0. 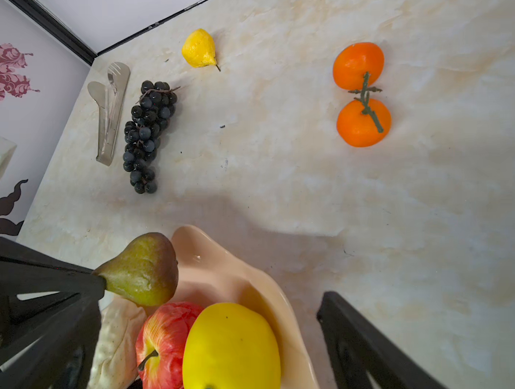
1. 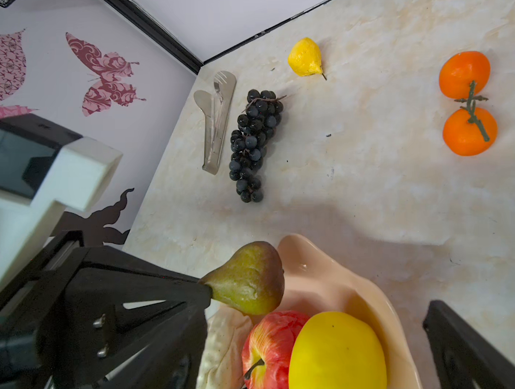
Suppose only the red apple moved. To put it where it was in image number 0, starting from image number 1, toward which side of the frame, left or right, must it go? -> Left
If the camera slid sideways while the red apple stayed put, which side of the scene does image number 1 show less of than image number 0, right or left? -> Right
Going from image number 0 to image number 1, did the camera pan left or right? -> Left
